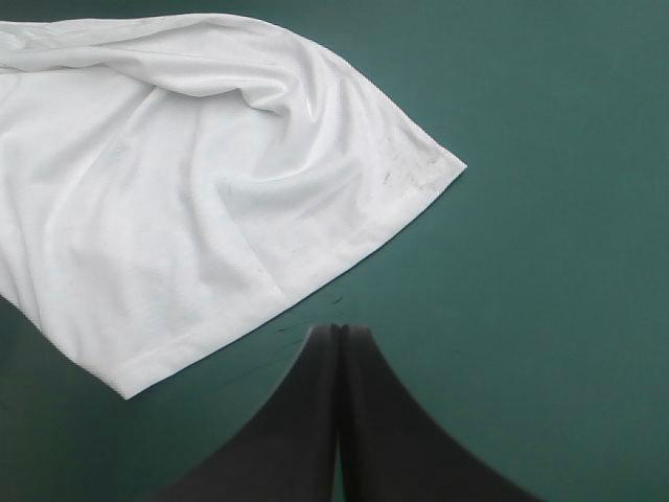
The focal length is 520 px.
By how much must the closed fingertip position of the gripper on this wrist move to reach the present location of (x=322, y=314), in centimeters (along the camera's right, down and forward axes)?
(-0.9, 2.9, 23.8)

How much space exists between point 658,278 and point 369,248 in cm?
20.1

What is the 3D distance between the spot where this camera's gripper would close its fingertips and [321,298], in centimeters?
24.2

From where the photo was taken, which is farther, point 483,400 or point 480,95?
point 480,95

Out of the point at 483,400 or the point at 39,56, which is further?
the point at 39,56

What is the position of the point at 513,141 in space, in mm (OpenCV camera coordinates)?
(138, -65, 397)

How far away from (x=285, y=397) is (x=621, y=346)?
336 millimetres

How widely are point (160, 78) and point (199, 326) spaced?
7.78 inches

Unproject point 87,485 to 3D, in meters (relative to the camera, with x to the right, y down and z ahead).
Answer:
(-0.156, 0.164, 0.329)

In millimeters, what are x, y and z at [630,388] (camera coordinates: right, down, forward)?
(195, 106, 342)

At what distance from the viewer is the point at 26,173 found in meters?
0.391

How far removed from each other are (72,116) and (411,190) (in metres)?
0.268

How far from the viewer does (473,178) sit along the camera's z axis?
0.389 meters

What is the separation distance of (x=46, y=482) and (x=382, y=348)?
0.230 meters

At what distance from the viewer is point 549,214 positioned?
14.94 inches

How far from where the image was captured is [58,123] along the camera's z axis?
402mm

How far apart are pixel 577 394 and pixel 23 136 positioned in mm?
439

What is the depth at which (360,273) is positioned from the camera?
368 millimetres

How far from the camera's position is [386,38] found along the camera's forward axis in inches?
16.80

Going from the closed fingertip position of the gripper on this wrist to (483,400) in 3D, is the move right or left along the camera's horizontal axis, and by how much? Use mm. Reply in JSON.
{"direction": "right", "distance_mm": 97}

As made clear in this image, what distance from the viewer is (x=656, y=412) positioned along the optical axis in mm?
337

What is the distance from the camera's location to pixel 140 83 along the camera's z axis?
41.5 cm

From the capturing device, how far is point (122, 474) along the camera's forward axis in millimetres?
331

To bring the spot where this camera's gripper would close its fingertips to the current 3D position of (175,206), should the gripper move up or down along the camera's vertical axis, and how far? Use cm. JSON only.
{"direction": "up", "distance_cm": 4.7}
